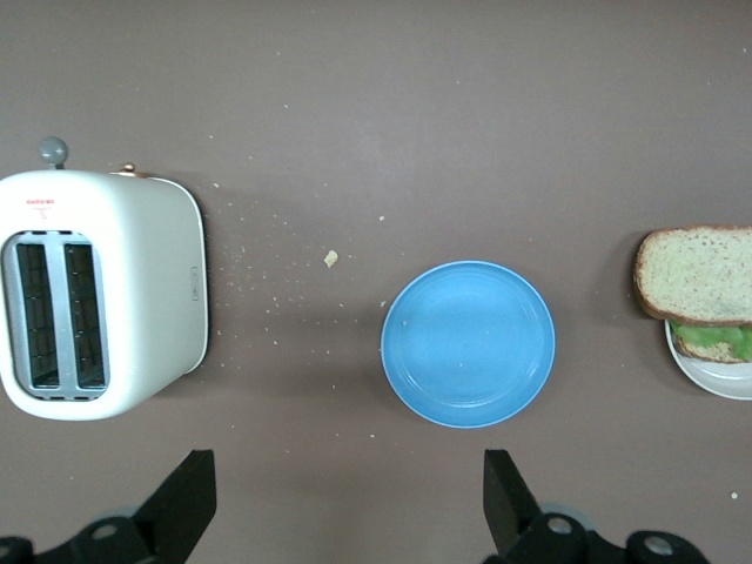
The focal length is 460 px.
[INFO] the toaster located at <106, 316> lateral side vs the fingertips: left
[INFO] the toaster located at <106, 316> forward distance from tips along the gripper's axis: 22.2 cm
